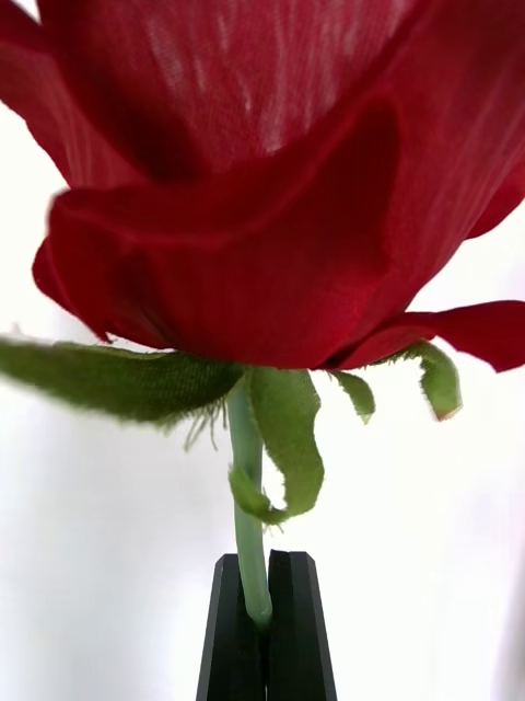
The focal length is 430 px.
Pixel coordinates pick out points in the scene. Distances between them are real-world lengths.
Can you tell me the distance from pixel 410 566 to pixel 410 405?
0.091m

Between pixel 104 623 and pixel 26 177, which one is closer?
pixel 26 177

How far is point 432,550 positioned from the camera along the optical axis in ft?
0.722

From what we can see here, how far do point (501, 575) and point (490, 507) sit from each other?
42mm

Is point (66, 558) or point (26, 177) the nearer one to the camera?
point (26, 177)

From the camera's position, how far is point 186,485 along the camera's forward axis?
0.222 metres

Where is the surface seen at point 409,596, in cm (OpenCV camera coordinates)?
(8.2, 13.1, 22.9)

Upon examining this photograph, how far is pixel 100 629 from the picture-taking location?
254mm

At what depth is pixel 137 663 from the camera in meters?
0.258

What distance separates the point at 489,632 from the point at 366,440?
0.438 ft

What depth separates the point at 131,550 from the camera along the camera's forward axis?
9.31 inches

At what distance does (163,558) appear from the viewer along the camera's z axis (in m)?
0.236

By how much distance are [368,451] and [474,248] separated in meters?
0.104

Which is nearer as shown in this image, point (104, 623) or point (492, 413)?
point (492, 413)

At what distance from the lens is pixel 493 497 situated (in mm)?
209

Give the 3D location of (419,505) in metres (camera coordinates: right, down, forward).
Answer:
(0.081, 0.077, 0.214)

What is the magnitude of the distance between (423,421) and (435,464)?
0.024m

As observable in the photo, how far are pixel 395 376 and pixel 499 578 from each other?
0.126 m

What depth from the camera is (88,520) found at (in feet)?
0.766

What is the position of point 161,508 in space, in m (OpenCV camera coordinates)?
(-0.051, 0.083, 0.227)

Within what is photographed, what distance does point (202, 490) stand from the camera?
0.729 feet
